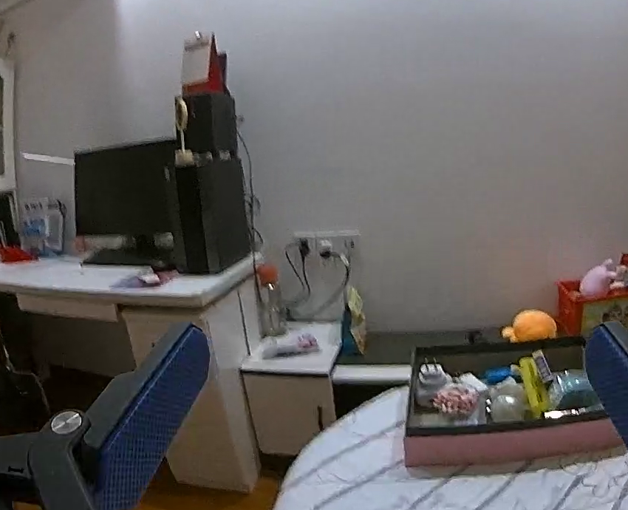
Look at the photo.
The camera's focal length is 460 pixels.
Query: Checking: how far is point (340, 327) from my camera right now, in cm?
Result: About 151.1 cm
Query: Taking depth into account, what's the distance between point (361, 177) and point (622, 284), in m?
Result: About 1.025 m
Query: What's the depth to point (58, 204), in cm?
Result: About 195.9 cm
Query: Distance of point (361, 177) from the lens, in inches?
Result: About 62.6 in
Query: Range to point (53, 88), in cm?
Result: About 187.6 cm
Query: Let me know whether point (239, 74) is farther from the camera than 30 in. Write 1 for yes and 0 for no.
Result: 1
